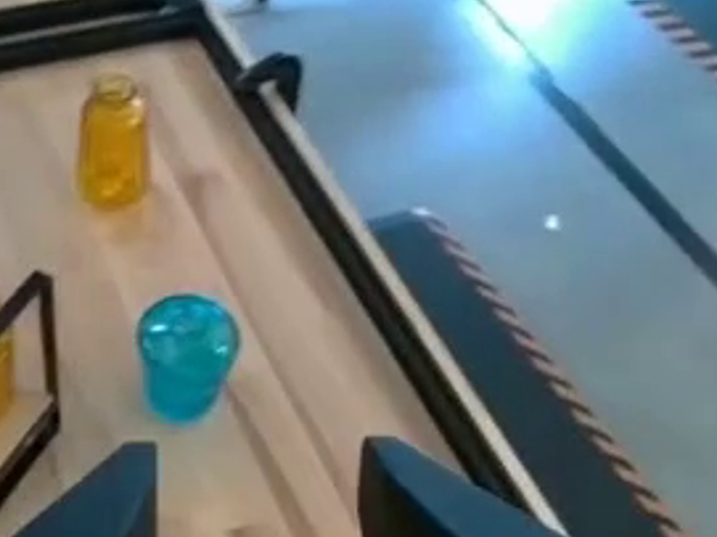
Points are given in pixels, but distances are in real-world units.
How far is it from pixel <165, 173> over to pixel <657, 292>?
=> Just about 1.54 metres.
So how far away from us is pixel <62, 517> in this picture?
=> Somewhere near 0.08 metres.
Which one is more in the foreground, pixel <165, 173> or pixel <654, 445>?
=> Pixel <165, 173>, it seems.
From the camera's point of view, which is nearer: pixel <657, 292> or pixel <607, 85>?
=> Pixel <657, 292>.
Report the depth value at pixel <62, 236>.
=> Depth: 0.70 metres.
